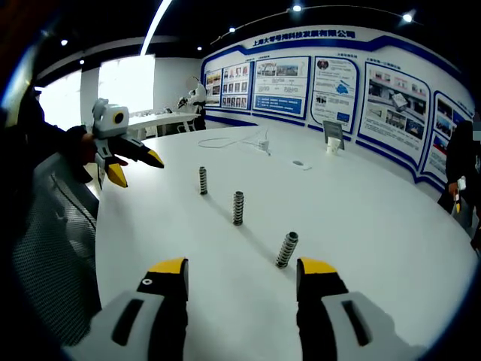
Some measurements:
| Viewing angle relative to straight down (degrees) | 62 deg |
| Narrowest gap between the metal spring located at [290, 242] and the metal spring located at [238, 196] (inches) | 3 inches |
